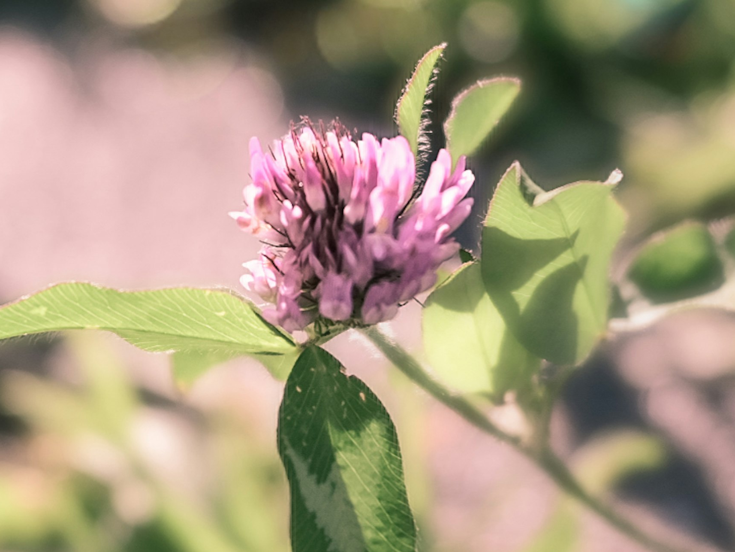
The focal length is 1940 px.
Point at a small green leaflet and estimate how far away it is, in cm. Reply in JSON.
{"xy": [130, 320], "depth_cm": 19.3}
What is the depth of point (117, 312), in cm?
19.2
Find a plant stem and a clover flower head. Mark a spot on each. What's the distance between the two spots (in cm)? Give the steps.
Plant stem: pixel (577, 490), depth ≈ 21.6 cm
Clover flower head: pixel (347, 225), depth ≈ 19.0 cm
Offset across the image ≈ 4.0 cm
Depth offset = 21.6 − 19.0 = 2.6 cm
Distance = √(offset across the image² + depth offset²) = √(4.0² + 2.6²) = 4.8 cm
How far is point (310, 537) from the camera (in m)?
0.193
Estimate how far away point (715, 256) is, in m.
0.218
